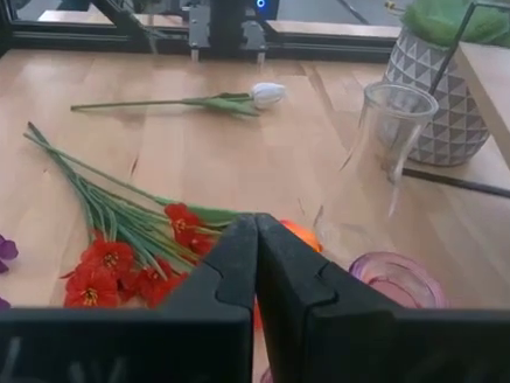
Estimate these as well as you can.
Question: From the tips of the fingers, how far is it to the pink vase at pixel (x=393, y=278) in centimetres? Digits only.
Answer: 6.2

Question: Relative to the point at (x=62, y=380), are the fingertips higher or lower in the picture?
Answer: higher

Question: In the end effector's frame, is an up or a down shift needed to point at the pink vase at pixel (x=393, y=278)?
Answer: down

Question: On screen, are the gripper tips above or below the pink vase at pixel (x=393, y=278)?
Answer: above

